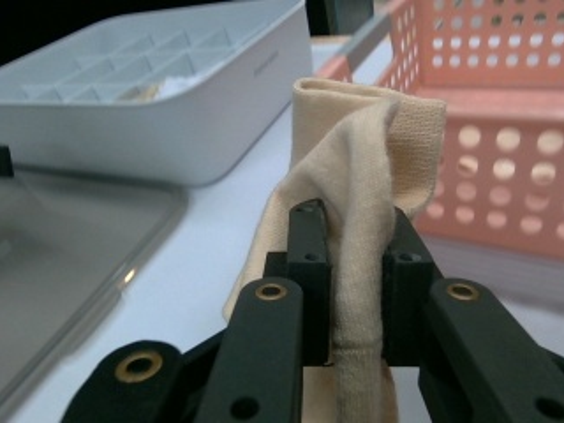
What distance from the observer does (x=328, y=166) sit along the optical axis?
9.2 cm

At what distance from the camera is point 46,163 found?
1.246 feet

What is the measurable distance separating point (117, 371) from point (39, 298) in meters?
0.242

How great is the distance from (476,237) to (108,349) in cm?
20.4

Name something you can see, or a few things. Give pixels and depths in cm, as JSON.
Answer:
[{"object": "sock", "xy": [363, 140], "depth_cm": 8.1}]

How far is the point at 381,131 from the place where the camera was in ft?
0.268

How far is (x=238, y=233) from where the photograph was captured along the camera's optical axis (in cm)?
25.7

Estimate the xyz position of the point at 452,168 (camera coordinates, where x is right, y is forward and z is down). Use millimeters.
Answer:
(78, 170, -20)

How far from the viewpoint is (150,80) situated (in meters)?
0.382

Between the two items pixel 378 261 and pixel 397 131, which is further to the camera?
pixel 397 131

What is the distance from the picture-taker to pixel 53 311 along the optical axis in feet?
0.788

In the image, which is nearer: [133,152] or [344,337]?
[344,337]

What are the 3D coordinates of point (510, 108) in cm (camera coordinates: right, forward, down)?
(17.8, 28.3, -8.0)

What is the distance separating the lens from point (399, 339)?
0.231 ft

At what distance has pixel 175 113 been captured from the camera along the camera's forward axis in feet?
0.863

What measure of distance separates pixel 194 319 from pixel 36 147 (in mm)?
261

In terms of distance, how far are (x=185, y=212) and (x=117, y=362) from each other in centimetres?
24.2

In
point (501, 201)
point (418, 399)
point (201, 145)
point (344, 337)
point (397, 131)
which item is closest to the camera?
point (344, 337)
